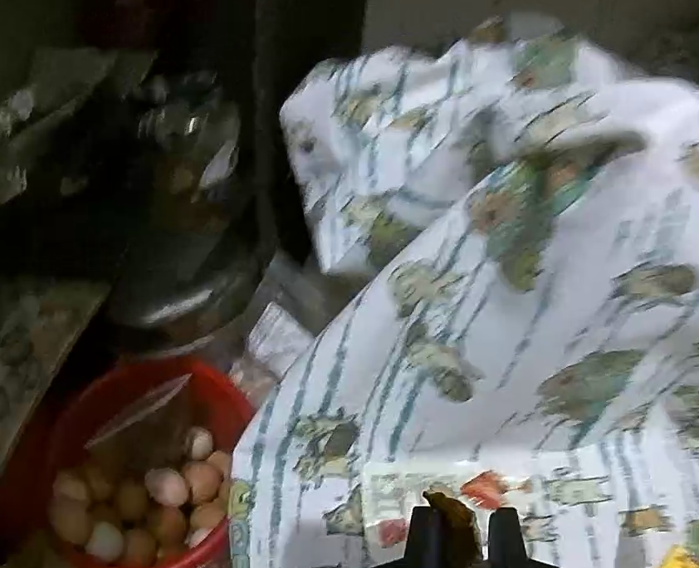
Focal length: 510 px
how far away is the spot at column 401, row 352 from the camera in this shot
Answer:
0.303 meters
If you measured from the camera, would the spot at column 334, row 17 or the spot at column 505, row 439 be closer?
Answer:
the spot at column 505, row 439
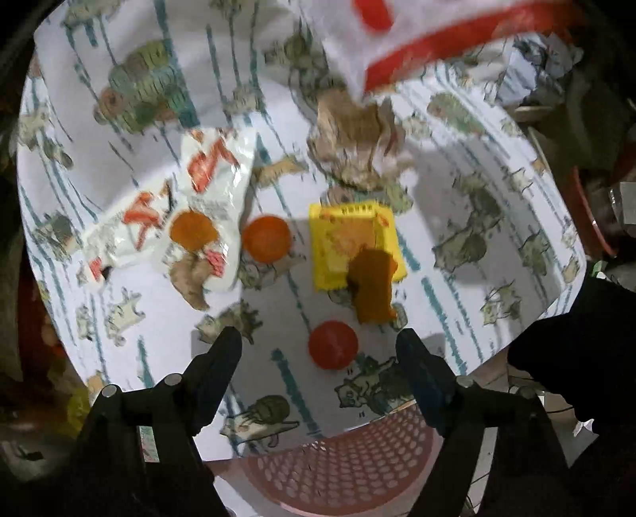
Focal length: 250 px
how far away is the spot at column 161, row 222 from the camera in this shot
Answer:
0.163 meters
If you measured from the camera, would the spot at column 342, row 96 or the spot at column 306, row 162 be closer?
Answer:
the spot at column 342, row 96
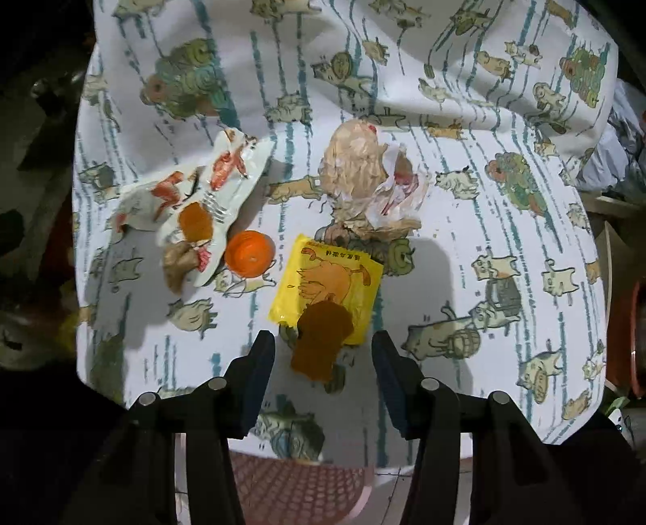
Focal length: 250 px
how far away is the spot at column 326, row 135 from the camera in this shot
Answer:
0.199 meters
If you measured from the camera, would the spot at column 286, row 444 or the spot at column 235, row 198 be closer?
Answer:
the spot at column 286, row 444
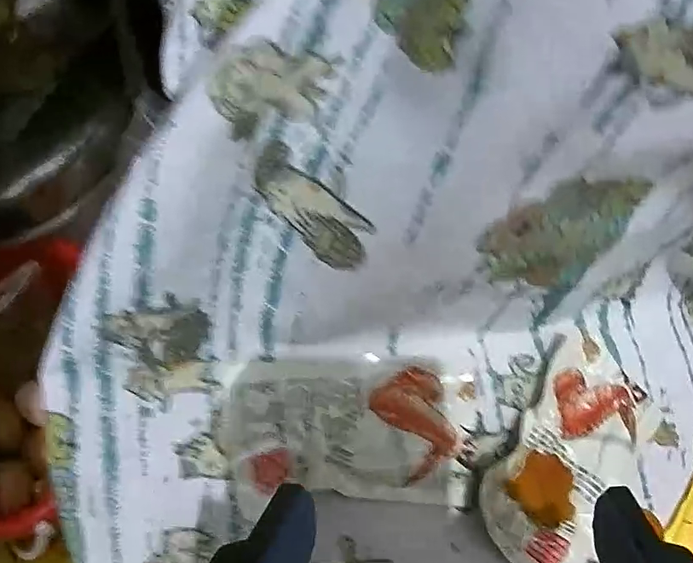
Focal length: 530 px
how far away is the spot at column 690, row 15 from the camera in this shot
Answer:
0.102 meters
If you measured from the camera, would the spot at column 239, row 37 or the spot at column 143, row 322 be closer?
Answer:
the spot at column 239, row 37
